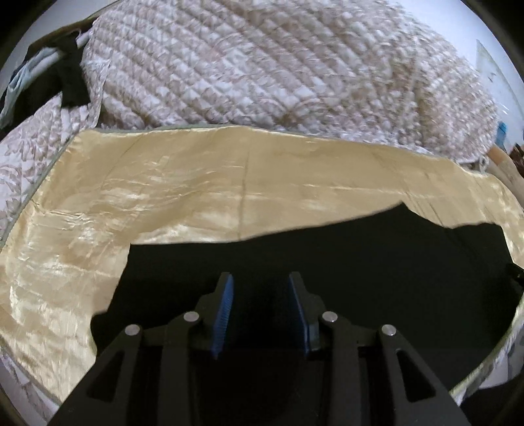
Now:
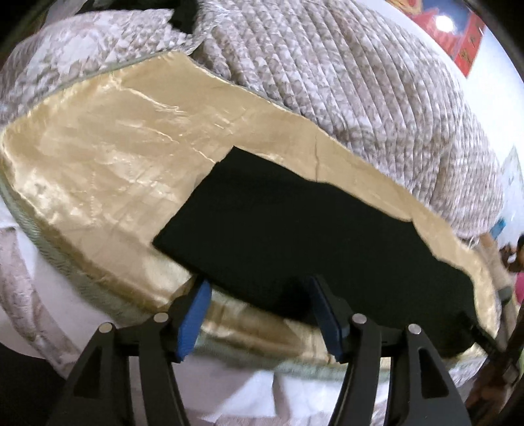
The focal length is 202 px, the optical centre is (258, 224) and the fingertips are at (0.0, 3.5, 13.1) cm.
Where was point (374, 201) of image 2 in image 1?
[340, 202]
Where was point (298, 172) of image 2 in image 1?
[210, 238]
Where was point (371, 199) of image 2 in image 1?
[335, 201]
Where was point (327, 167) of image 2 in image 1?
[256, 195]
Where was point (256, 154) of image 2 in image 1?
[154, 242]
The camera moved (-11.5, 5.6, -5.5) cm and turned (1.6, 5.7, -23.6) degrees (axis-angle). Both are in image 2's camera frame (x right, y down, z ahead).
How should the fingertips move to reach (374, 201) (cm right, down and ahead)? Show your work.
Same point in image 1: (340, 202)
Lens distortion: too large to triangulate
Estimated depth ~ 29.6 cm
Right of the camera ~ 19.4 cm
Down from the camera ~ -3.9 cm
From the fingertips = (right, down, depth) - fingertips = (19.4, -3.9, 29.6) - (0.0, 3.5, 13.1) = (19.4, -7.4, 16.5) cm
Between the fingers? no
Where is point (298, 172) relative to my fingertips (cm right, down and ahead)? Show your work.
Same point in image 1: (210, 238)
Lens distortion: small
With the camera's turn undone = (210, 238) rotated by (-1.6, -5.7, 23.6) degrees = (186, 219)
Disparity in x = 186 - 298 = -112 px
Pixels from centre = 186 - 258 = -72 px
Depth = (focal length * move right - pixels from centre * move ahead) / disparity = (202 * (-11.5) - (-72) * (-5.5)) / (-112) = (-2323 - 396) / (-112) = -2719 / (-112) = 24.3 cm
Right of the camera ~ 4.9 cm
Down from the camera ~ -6.5 cm
From the fingertips = (right, down, depth) - fingertips = (4.9, -6.5, 24.3) - (0.0, 3.5, 13.1) = (4.9, -10.0, 11.2) cm
Between the fingers? no
